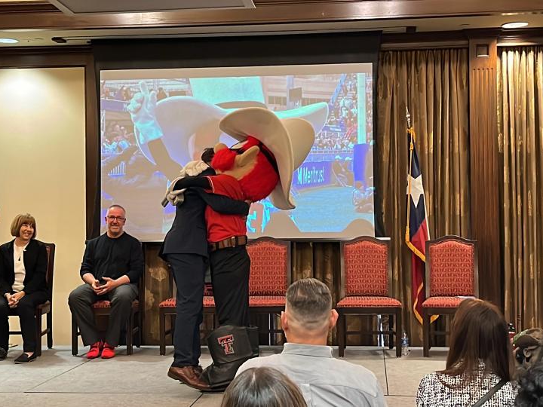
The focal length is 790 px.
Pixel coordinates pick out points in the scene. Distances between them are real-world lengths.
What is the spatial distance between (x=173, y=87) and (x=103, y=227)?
1429mm

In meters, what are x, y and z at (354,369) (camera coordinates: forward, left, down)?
(2.27, -0.24, 0.48)

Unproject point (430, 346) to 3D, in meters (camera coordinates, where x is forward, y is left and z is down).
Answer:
(6.96, -1.40, 1.26)

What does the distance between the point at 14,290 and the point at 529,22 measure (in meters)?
4.88

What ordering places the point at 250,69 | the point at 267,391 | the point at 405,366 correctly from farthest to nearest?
the point at 250,69
the point at 405,366
the point at 267,391

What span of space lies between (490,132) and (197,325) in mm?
3440

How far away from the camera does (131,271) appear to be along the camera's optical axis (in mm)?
6692

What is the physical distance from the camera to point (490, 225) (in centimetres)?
687

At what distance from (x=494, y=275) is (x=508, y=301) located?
0.27 meters

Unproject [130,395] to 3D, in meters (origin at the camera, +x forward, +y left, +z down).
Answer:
(4.92, 0.88, 1.20)

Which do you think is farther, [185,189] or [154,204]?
[154,204]

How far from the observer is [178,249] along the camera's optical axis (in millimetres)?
4764

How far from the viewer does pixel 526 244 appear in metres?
6.93

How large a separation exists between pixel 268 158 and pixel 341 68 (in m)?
2.34

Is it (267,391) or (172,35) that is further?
(172,35)

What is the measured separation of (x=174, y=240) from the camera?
480 centimetres

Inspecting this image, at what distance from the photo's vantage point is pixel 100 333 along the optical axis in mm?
6666

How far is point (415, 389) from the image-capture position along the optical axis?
201 inches

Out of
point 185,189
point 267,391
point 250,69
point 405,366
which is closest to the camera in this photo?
point 267,391

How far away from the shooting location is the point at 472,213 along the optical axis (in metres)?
6.92

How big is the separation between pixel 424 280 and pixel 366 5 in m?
2.39

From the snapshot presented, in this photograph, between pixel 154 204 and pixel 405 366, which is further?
pixel 154 204

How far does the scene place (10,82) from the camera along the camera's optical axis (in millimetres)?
7553
